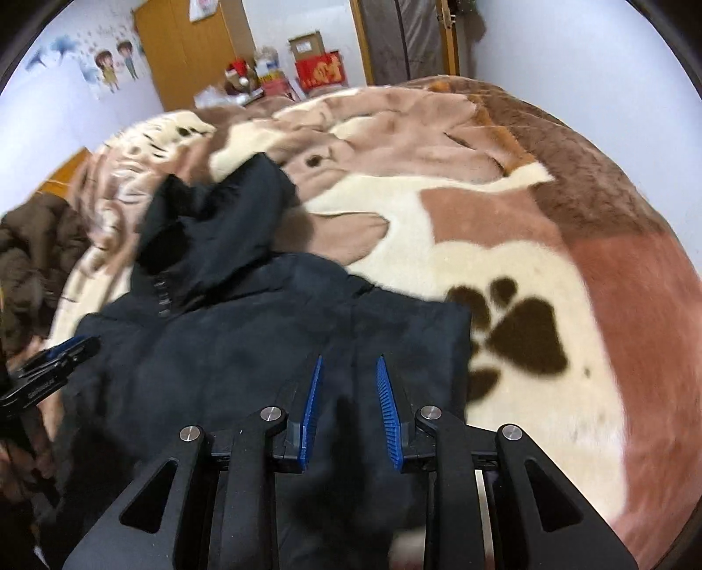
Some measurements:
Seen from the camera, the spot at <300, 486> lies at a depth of 0.12 m.
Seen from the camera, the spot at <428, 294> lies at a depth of 0.23 m.
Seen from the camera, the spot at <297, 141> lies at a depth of 0.47 m.
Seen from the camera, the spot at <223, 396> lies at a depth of 0.16 m.
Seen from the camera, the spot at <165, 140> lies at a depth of 0.52 m.
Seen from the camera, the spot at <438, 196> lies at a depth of 0.31 m.
